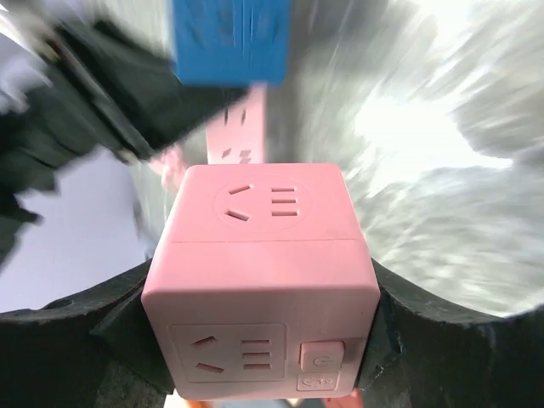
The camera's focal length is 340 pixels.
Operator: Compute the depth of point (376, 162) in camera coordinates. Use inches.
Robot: I'd say 8.9 inches.
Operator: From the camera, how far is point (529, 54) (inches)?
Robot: Point (529, 54) sits about 5.7 inches away.
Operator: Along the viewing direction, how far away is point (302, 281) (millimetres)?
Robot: 82 millimetres, roughly.
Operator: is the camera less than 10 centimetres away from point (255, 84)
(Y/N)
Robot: N
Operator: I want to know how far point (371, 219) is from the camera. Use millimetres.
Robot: Maybe 250 millimetres.
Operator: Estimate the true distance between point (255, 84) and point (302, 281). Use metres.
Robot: I get 0.129 metres.
